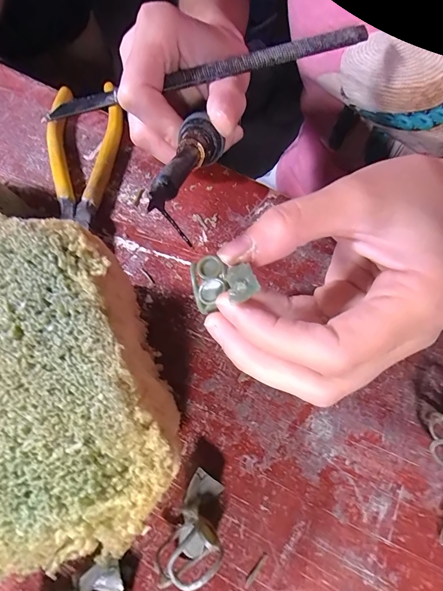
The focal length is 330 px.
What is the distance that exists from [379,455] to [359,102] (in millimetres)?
206

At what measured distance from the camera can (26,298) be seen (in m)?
0.112

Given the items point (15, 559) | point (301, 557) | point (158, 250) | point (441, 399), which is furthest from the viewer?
point (158, 250)

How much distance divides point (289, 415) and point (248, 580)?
0.198 feet

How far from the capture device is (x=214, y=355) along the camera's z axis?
0.159 meters

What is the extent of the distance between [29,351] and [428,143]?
241 millimetres

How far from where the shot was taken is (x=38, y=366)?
0.107m

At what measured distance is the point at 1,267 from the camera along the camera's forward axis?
4.52 inches

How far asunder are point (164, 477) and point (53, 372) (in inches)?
1.86

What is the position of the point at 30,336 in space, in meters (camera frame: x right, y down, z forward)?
(-0.062, 0.013, 0.109)

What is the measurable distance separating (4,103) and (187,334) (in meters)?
0.233

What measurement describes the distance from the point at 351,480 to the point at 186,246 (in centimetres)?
13.4

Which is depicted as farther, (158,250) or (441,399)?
(158,250)

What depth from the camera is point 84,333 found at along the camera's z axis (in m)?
0.108

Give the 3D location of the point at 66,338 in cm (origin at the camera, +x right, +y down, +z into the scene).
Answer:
(-5.0, 1.4, 10.8)

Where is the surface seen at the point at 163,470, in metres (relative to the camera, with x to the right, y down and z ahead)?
(-0.017, 0.052, 0.100)

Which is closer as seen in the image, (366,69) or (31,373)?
(31,373)

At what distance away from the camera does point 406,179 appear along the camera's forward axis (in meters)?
0.121

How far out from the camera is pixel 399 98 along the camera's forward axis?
19.2 centimetres

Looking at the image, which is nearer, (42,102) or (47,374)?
(47,374)

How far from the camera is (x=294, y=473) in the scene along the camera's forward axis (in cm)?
13.6

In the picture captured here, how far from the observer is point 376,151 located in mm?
275

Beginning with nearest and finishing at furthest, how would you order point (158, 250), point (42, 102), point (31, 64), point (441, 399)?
point (441, 399)
point (158, 250)
point (42, 102)
point (31, 64)
